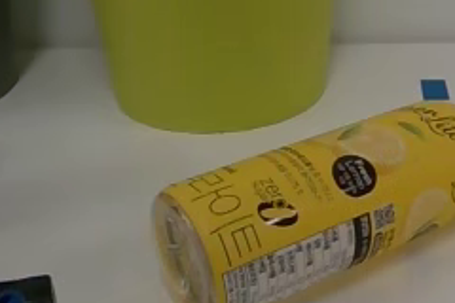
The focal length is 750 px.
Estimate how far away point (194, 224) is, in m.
0.294
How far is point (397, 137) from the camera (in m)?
0.351
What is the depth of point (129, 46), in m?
0.486
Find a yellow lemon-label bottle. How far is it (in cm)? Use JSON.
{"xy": [336, 213], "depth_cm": 31.8}
